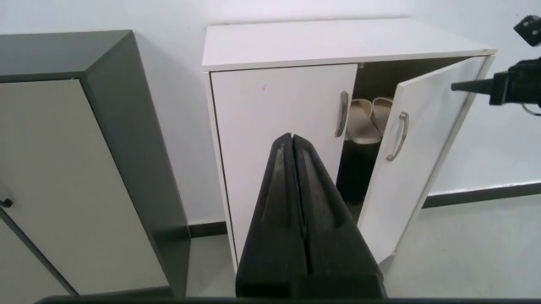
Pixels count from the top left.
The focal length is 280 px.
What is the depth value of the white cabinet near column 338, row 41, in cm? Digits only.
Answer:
52.9
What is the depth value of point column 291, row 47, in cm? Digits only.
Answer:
50.1
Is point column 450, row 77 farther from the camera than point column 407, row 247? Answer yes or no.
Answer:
no
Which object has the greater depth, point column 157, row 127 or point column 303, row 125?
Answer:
point column 157, row 127
